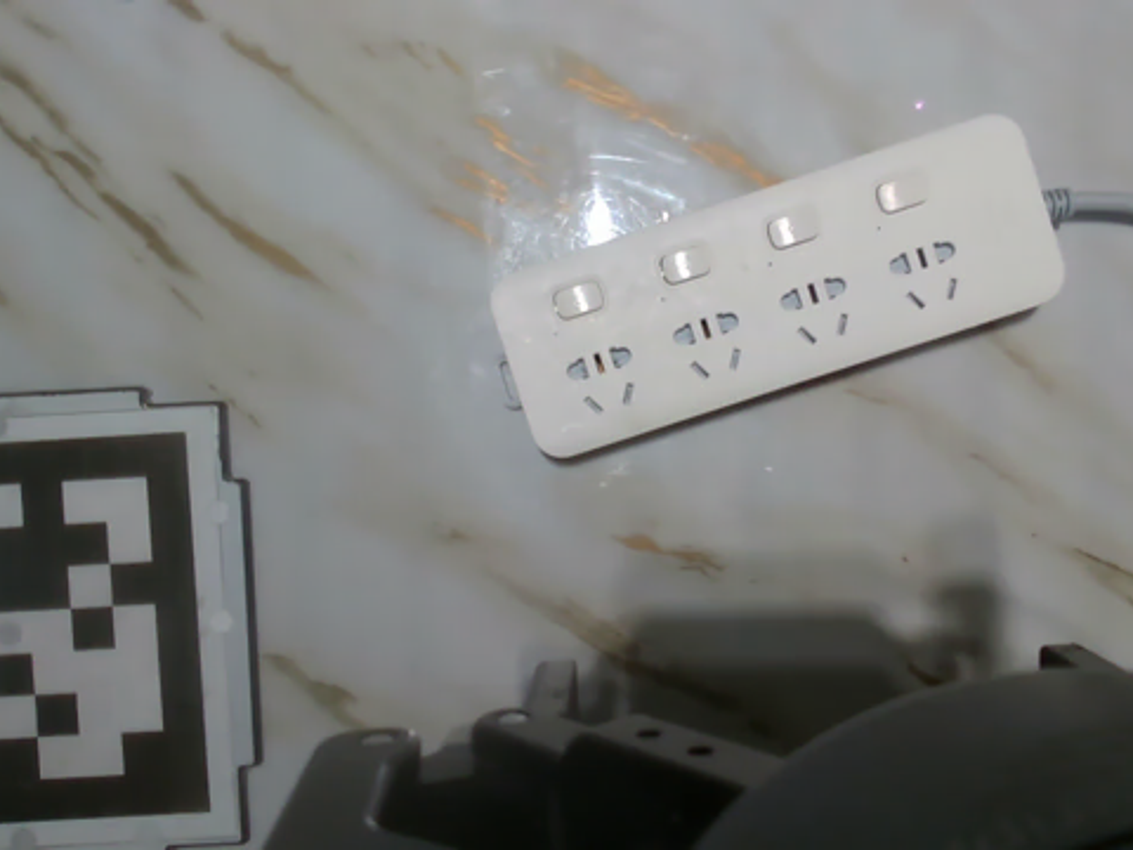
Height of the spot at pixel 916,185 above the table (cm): 2.9
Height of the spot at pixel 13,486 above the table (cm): 0.0
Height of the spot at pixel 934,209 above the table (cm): 2.9
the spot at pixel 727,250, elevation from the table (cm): 2.8
